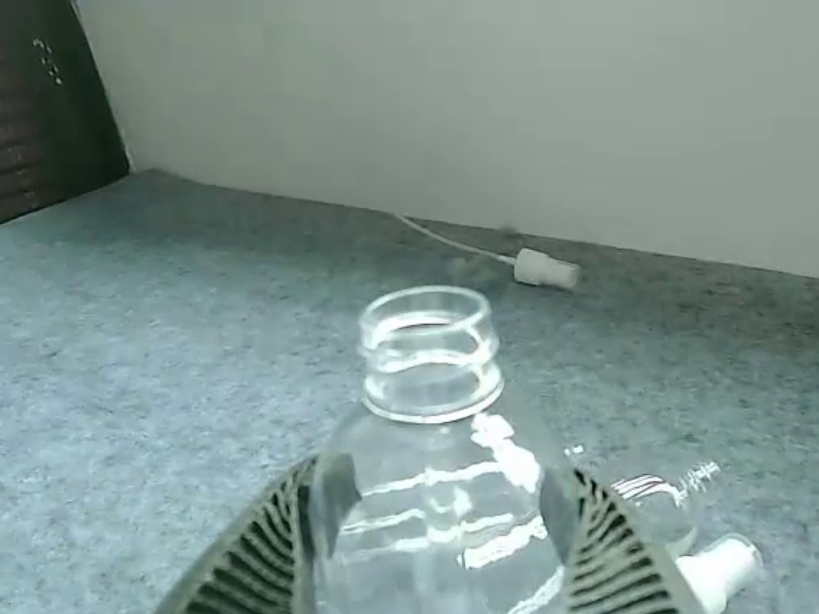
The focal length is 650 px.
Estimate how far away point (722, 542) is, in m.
0.25
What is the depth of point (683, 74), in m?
0.40
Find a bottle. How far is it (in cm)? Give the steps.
Position in the image: (442, 491)
Edges: (311, 489), (574, 489)
Apparent size = 574 − 311 = 263 px
Physical size ≈ 4.4 cm
Depth = focal length × physical size / apparent size = 650 × 4.4 / 263 = 10.9 cm
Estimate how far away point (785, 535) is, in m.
0.26
